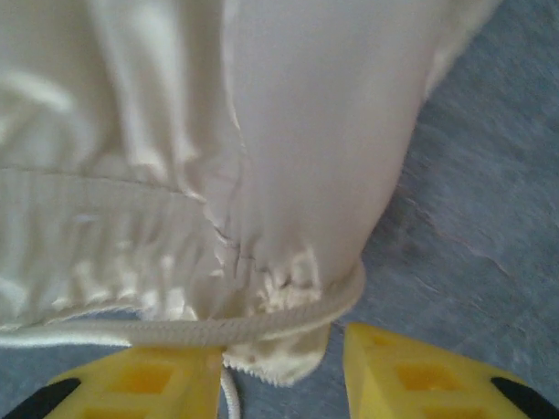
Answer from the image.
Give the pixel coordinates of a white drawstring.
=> (197,332)
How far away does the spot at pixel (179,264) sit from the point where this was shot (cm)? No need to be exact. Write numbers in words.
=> thirteen centimetres
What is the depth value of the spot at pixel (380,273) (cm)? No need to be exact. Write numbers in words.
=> thirteen centimetres
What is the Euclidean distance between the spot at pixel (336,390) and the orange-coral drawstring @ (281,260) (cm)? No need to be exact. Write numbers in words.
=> no orange-coral drawstring in view
